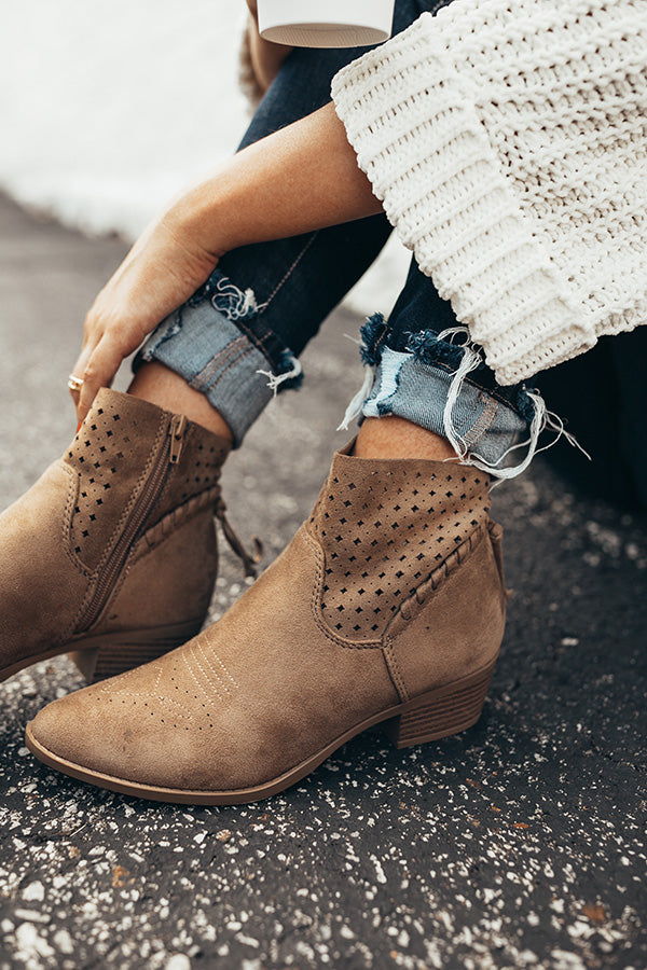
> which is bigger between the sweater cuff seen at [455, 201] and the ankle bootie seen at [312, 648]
The ankle bootie.
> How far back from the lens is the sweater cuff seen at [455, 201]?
0.556 m.
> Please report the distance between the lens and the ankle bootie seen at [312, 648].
0.598 m.
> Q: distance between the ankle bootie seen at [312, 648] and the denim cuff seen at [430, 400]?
0.154 m.
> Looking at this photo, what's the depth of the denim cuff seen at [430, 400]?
0.590 m.
